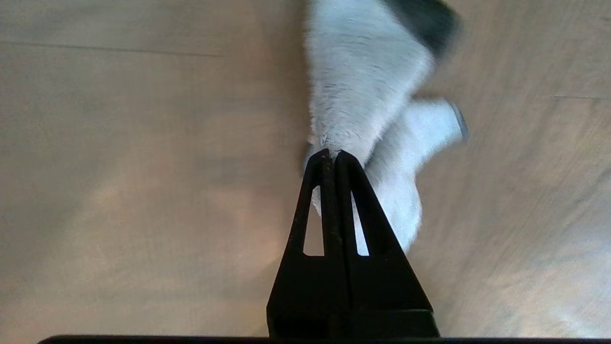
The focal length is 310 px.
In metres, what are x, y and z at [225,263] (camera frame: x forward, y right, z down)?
(0.262, -0.068, 0.074)

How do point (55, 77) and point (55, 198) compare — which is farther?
point (55, 198)

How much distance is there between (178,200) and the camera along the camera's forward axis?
222 millimetres

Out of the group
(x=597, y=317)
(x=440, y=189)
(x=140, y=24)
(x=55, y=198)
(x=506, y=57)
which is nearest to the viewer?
(x=140, y=24)

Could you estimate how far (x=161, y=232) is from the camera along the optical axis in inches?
9.12

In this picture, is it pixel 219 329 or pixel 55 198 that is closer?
pixel 55 198

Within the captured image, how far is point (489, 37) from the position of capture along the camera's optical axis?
22.1cm

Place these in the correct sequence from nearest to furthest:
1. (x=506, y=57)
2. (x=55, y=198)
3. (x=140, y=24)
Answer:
(x=140, y=24) < (x=55, y=198) < (x=506, y=57)

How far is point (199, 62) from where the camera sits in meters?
0.180

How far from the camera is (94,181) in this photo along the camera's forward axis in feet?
0.654

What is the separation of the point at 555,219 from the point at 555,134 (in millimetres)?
120

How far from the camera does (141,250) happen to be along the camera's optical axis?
235 millimetres

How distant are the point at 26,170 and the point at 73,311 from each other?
131mm

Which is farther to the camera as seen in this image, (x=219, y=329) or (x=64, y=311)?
(x=219, y=329)

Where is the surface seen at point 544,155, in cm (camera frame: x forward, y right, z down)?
(29.3, 22.8, -1.9)

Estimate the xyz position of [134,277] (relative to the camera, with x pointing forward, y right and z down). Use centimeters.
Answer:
(24.6, -13.7, 8.1)

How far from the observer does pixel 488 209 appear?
313 millimetres

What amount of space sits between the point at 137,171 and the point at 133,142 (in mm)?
21

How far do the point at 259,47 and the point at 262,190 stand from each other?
0.101 meters

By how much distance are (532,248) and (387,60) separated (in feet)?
1.060

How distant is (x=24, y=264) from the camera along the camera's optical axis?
0.710 feet

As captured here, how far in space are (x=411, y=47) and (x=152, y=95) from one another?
0.160m

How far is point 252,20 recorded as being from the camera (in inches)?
6.97
